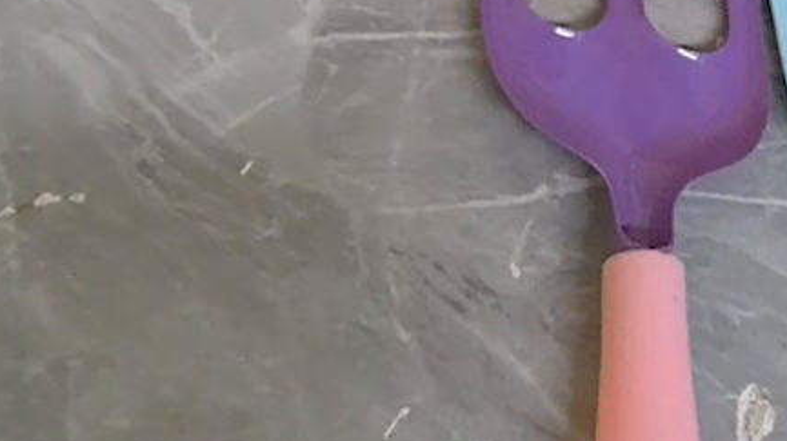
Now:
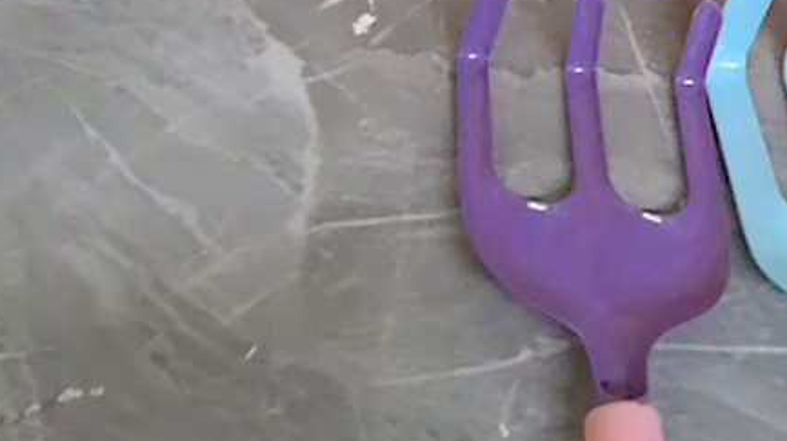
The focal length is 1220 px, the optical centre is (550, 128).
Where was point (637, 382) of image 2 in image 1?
[661, 229]
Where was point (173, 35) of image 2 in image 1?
out of view
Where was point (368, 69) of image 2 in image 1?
out of view
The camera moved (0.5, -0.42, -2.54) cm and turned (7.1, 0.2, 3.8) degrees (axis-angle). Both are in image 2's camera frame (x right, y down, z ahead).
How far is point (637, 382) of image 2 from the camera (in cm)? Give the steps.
Same point in image 1: (661, 229)
Lens distortion: small, but non-square pixels can throw off triangulation
Depth by eye ≈ 28.2 cm
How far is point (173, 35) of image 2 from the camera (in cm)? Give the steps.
Same point in image 1: out of view, so can't triangulate
Depth by eye ≈ 30.7 cm
